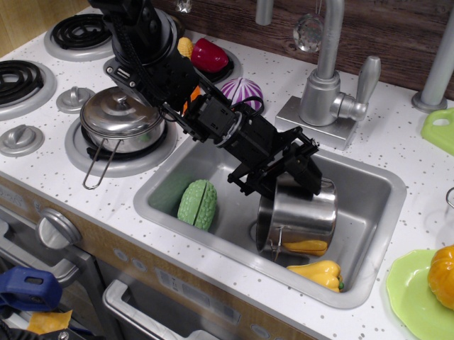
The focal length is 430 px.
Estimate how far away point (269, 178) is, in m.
0.439
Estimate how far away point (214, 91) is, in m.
0.397
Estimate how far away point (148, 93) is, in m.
0.320
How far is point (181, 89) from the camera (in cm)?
36.1
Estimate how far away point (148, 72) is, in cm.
31.2
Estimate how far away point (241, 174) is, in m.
0.436
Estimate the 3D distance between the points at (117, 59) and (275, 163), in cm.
18.8
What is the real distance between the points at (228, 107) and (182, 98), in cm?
4.7
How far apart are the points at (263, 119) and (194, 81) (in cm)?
9.1
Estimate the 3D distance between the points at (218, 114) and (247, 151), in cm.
4.7
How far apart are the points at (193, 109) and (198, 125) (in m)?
0.019
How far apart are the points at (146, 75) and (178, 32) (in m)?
0.039
